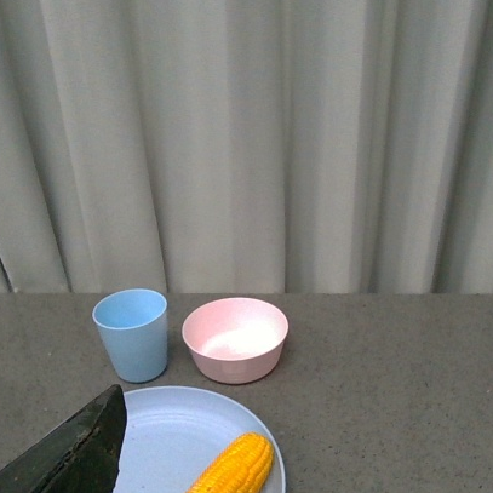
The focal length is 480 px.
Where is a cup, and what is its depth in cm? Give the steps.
Pixel: (131, 316)
Opposite edges: (129, 290), (129, 382)
Size in the image = 382 - 290 = 92 px
Real size: about 10.5 cm
Depth = focal length * real size / size in the image = 480 * 10.5 / 92 = 54.8 cm
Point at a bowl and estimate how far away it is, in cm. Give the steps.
Pixel: (233, 334)
Opposite edges: (184, 340), (284, 340)
Size in the image = 284 - 184 = 100 px
Real size: about 11.5 cm
Depth = focal length * real size / size in the image = 480 * 11.5 / 100 = 55.2 cm
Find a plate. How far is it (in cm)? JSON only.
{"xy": [179, 425], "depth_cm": 47.4}
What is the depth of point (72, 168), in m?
0.619
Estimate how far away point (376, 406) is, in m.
0.502
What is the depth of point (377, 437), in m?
0.466
